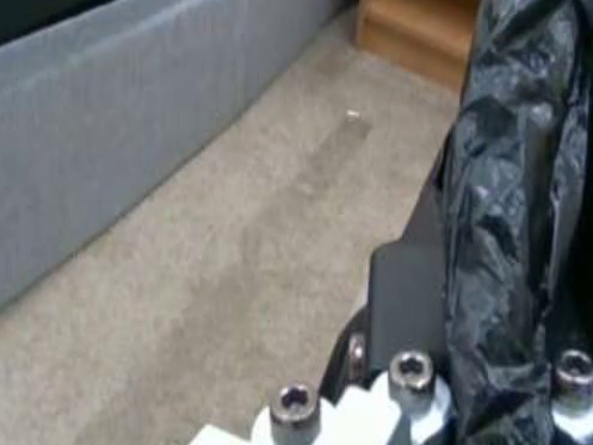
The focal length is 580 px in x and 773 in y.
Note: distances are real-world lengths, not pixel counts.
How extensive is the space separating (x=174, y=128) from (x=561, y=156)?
2.320 feet

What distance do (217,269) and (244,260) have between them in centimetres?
3.3

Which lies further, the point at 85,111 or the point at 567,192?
the point at 85,111

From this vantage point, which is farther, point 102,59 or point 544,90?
point 102,59

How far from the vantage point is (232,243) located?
737 millimetres

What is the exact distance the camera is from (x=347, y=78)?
3.454 feet

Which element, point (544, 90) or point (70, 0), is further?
point (70, 0)

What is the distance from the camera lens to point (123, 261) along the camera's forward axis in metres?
0.698

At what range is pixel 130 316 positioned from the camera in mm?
647

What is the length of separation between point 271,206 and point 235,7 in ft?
0.691

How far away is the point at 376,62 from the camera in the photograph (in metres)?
1.114

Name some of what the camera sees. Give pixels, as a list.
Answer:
- bag [510,197]

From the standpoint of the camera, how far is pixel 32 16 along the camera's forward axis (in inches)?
23.34

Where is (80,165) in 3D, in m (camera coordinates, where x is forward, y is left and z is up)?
(0.655, 0.218, 0.044)

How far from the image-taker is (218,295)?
0.681 metres

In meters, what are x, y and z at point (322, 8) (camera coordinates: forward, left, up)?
(1.094, -0.054, 0.297)

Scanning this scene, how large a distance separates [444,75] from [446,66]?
0.016 m

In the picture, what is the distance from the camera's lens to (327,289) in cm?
70.5
